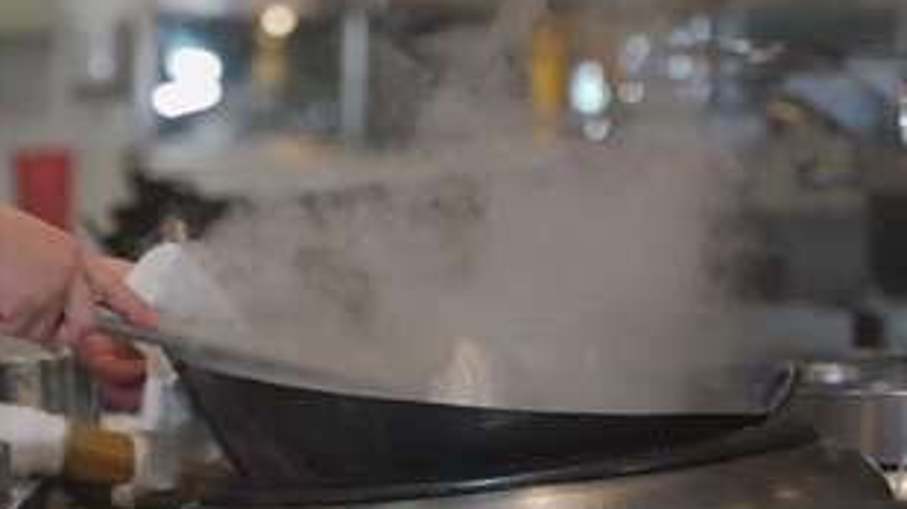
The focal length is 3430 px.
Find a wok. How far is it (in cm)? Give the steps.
Position in the image: (405, 431)
Edge pixels: (100, 326), (779, 408)
Size in the image = √((779 − 100)² + (408 − 326)²) = 684 px
Actual size ≈ 44.0 cm
Depth = focal length × actual size / size in the image = 3430 × 44.0 / 684 = 220.6 cm
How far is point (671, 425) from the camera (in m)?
2.202
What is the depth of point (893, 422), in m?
2.457
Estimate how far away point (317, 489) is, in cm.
223.5
